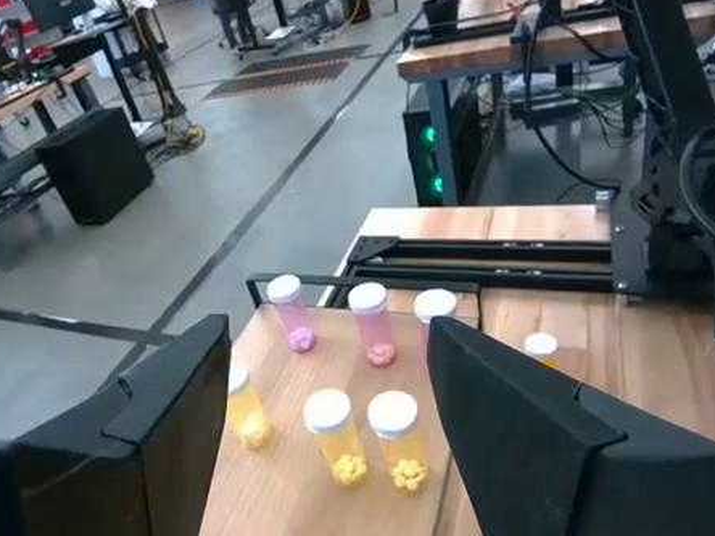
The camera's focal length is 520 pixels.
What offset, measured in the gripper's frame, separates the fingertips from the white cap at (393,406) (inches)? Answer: right 1.7, then down 4.6, then forward 5.4
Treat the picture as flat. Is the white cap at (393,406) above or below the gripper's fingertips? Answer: below
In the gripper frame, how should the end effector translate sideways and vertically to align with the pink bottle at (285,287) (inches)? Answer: left 0.6, then down 4.2
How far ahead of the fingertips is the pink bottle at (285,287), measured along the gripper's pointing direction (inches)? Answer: 10.6
